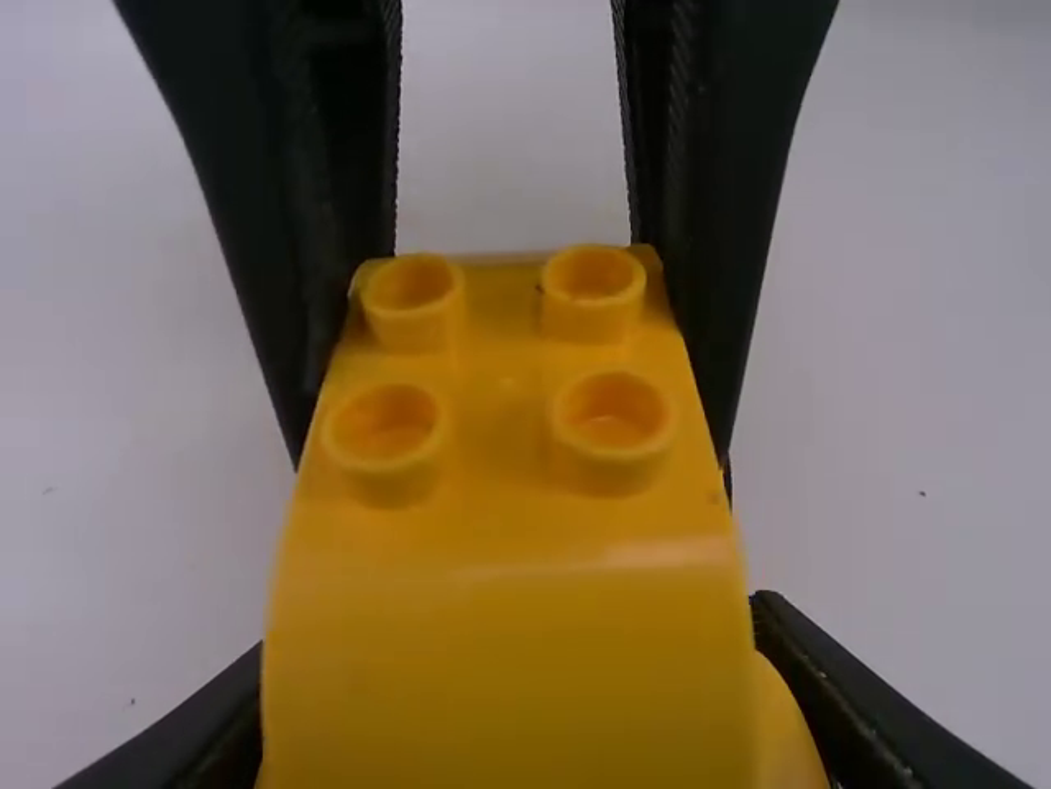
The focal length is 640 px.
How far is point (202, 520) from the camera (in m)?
0.117
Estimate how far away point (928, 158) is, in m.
0.190
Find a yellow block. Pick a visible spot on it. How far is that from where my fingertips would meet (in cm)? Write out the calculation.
Where the fingertips would meet: pixel (542, 633), depth: about 9.5 cm
Yellow block: pixel (509, 609), depth: about 4.6 cm
Ahead = object depth - fingertip depth = 4.6 - 9.5 = -4.9 cm
Right of the fingertips: about -0.3 cm
Down from the fingertips: about -1.9 cm
Total distance = sqrt(ahead^2 + right^2 + down^2) = sqrt((-4.9)^2 + (-0.3)^2 + (-1.9)^2) = 5.3 cm
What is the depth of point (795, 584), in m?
0.108
